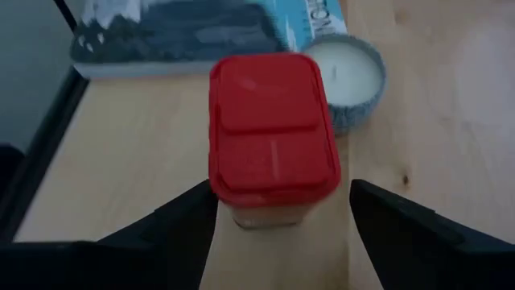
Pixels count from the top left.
Query: i need to know: does the small white candle go farther from the camera or closer to the camera when it's moved to the red-lidded tin @ column 274, row 164?
Result: closer
Query: Gripper needs to line up with the small white candle. Right or left?
Result: right
Query: in the photo, does the red-lidded tin @ column 274, row 164 have to go down or up to get to the small white candle?
Result: up
